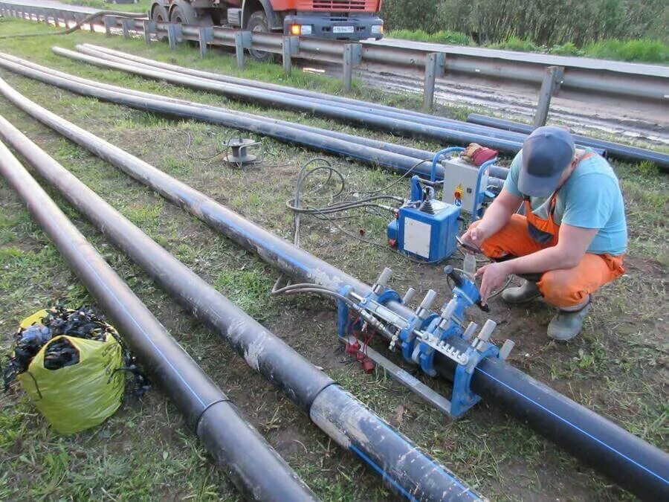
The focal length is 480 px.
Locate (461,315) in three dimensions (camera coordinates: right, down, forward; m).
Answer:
(0.61, 0.31, 2.26)

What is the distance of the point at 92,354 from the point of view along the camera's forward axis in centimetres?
204

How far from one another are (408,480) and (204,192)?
11.6 feet

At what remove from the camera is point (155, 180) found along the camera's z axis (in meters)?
4.36

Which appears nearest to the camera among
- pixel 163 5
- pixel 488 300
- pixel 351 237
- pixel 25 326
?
pixel 25 326

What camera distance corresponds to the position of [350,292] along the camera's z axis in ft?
8.18

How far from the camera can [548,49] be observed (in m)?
14.1

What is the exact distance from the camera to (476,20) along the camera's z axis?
56.7 ft

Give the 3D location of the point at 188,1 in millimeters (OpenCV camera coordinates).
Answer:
(-3800, -6498, 12359)

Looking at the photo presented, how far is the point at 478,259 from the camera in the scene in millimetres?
3533

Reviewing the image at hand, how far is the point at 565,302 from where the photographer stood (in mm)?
2557

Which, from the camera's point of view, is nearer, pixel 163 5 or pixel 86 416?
pixel 86 416

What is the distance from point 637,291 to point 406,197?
1.94 meters

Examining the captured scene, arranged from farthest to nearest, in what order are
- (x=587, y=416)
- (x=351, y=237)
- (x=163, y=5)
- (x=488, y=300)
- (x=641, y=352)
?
(x=163, y=5), (x=351, y=237), (x=488, y=300), (x=641, y=352), (x=587, y=416)

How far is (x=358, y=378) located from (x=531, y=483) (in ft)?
2.96

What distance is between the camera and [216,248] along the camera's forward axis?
3.63 meters

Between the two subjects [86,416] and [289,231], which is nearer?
[86,416]

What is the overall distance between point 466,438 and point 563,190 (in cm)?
131

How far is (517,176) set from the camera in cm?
264

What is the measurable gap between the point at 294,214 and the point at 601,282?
2368 mm

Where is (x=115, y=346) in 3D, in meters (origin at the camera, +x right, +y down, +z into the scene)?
(-1.01, 0.44, 2.18)

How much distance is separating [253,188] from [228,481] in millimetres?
3113

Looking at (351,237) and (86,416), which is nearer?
(86,416)
